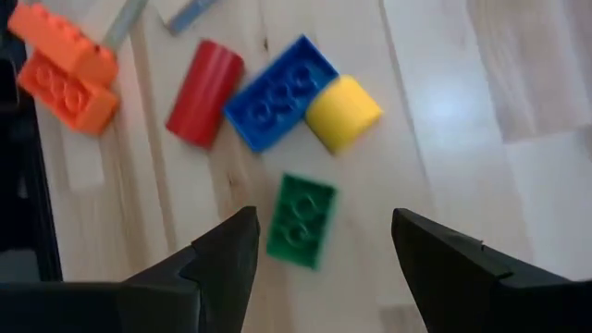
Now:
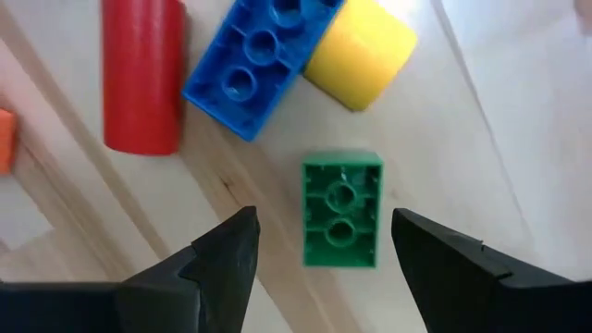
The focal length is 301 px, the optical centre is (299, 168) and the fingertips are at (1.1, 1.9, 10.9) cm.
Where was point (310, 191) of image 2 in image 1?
[283, 197]
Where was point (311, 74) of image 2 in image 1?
[308, 120]
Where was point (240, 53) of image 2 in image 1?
[265, 94]
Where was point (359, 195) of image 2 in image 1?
[316, 209]
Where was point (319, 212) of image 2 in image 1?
[285, 214]
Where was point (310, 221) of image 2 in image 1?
[277, 219]
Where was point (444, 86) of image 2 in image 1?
[398, 150]
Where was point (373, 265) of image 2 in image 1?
[313, 268]
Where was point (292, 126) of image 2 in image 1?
[288, 152]
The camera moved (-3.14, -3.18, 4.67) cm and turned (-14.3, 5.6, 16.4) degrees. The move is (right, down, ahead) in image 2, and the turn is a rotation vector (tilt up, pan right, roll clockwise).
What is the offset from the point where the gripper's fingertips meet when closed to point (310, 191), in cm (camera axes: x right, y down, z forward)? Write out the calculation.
In image 1: (283, 197)
Lens distortion: small
Without the rotation = (283, 197) rotated by (14.3, -5.6, -16.4) degrees = (252, 130)
Parallax in y = 130 - 191 = -61 px
Pixels from centre = 130 - 168 = -38 px
Depth = (focal length * move down - pixels from centre * move ahead) / parallax = (301 * (-3.18) - (-38) * 4.67) / (-61) = (-957.18 - (-177.46)) / (-61) = -779.72 / (-61) = 12.8 cm
Right of the camera = (x - centre x) * depth / focal length = (310 - 299) * 12.8 / 301 = 0.5 cm
Down from the camera = (y - centre y) * depth / focal length = (191 - 168) * 12.8 / 301 = 1.0 cm
Offset = (right, down, depth) - fingertips = (0.5, 1.0, 12.8) - (1.1, 1.9, 10.9) = (-0.6, -0.9, 1.9) cm
Between the fingers? no
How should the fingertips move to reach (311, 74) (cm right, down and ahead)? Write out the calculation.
In image 1: (308, 120)
Lens distortion: small
Without the rotation = (308, 120) rotated by (14.3, -5.6, -16.4) degrees = (252, 42)
Parallax in x = 252 - 311 = -59 px
Pixels from centre = 252 - 299 = -47 px
Depth = (focal length * move right - pixels from centre * move ahead) / parallax = (301 * (-3.14) - (-47) * 4.67) / (-59) = (-945.14 - (-219.49)) / (-59) = -725.65 / (-59) = 12.3 cm
Right of the camera = (x - centre x) * depth / focal length = (311 - 299) * 12.3 / 301 = 0.5 cm
Down from the camera = (y - centre y) * depth / focal length = (74 - 168) * 12.3 / 301 = -3.8 cm
Offset = (right, down, depth) - fingertips = (0.5, -3.8, 12.3) - (1.1, 1.9, 10.9) = (-0.6, -5.7, 1.4) cm
Between the fingers? no
